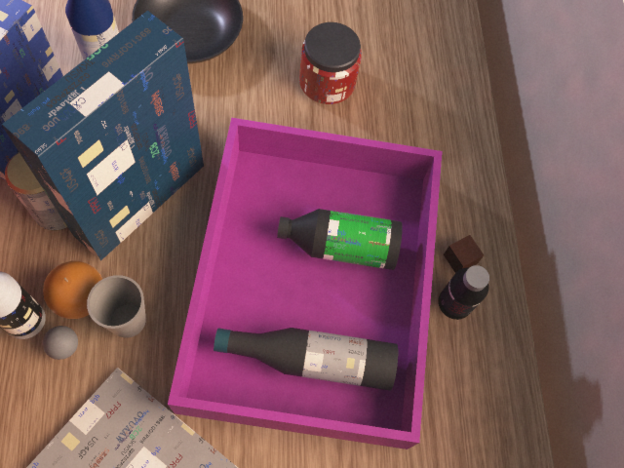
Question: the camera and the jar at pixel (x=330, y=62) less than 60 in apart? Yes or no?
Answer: Yes

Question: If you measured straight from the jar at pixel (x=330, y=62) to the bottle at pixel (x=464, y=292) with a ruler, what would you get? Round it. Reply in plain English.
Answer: Straight-line distance, the jar at pixel (x=330, y=62) to the bottle at pixel (x=464, y=292): 15 in.

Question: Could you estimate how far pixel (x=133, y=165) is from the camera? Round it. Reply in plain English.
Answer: The distance between the lens and pixel (x=133, y=165) is 34 in.

